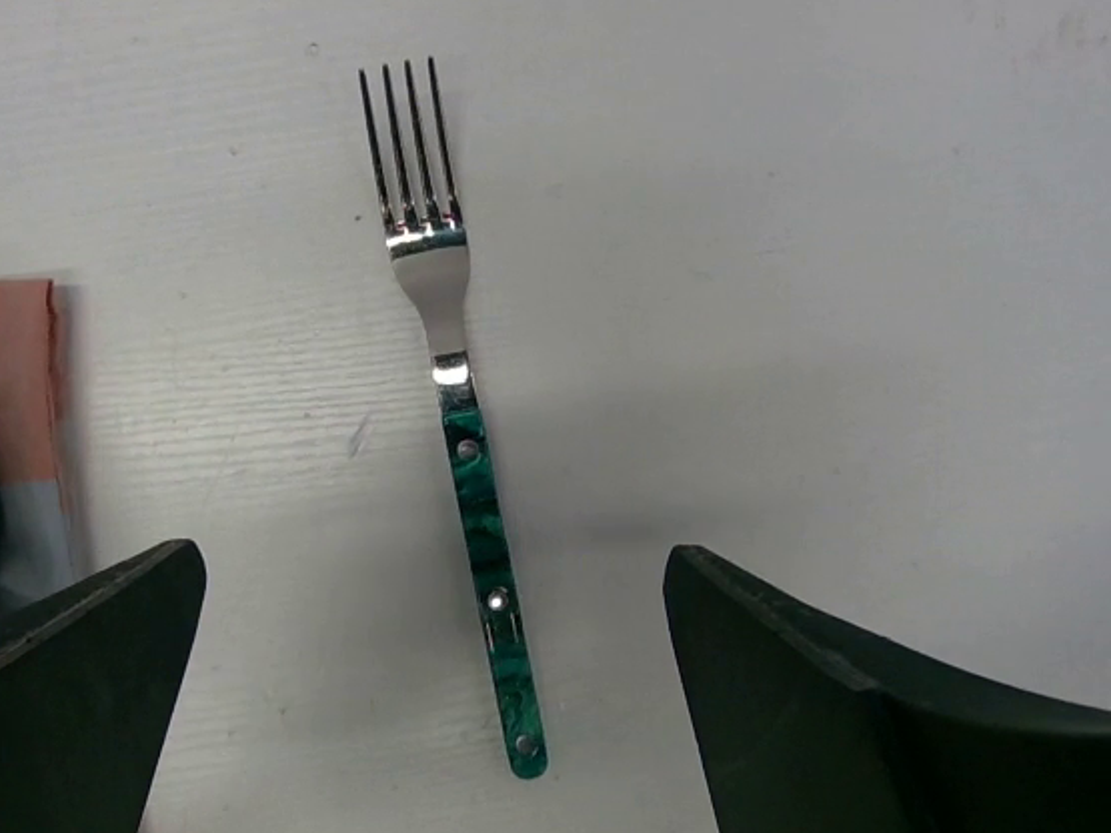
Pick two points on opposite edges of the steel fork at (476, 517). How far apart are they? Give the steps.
Actual size ≈ 18.0 cm
Opposite edges: (419, 200), (524, 778)
Size in pixels = √((524 − 419)² + (778 − 200)²) = 587 px
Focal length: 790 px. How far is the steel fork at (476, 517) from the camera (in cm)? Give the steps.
Distance = focal length × actual size ÷ size in pixels = 790 × 18.0 ÷ 587 = 24.2 cm
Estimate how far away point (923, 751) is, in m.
0.07
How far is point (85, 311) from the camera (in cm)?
23.5
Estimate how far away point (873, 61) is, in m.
0.24
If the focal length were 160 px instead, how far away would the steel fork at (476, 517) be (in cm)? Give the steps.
Distance = focal length × actual size ÷ size in pixels = 160 × 18.0 ÷ 587 = 4.9 cm
